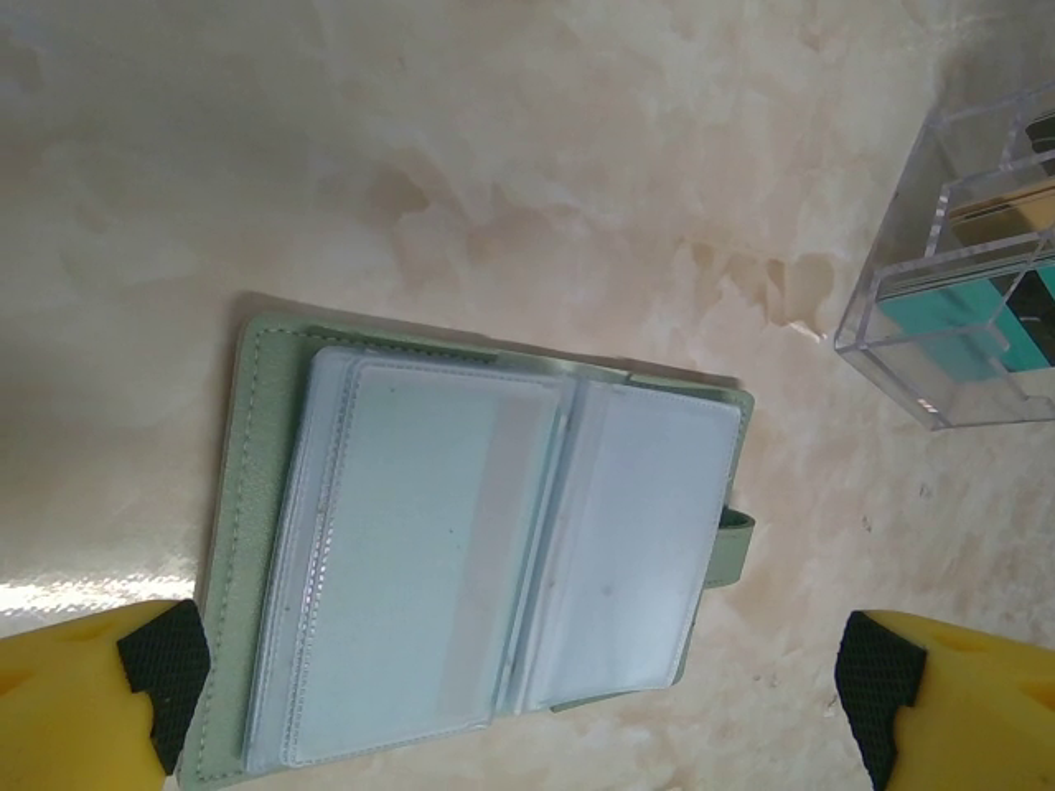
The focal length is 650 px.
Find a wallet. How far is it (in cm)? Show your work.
Pixel: (467, 536)
Opposite edges: (454, 733), (508, 351)
Span in pixels = sqrt((508 - 454)**2 + (733 - 351)**2) = 386 px
True span ~ 10.0 cm
Distance from the camera = focal length * true span / span in pixels = 650 * 10.0 / 386 = 16.8 cm
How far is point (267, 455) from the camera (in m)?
0.13
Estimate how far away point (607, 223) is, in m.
0.17
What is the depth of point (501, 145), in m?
0.15
